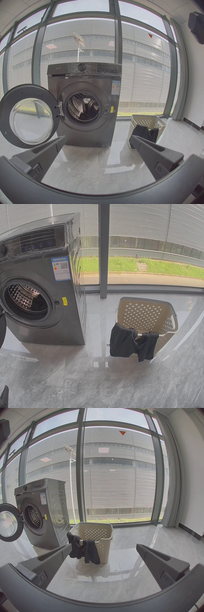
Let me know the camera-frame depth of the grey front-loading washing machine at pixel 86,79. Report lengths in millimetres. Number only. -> 480
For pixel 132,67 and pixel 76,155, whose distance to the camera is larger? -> pixel 132,67
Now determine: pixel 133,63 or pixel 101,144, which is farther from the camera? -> pixel 133,63
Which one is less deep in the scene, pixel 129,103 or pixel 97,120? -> pixel 97,120
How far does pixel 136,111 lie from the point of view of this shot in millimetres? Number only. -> 1388
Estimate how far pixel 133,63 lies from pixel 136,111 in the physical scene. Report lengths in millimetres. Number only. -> 946
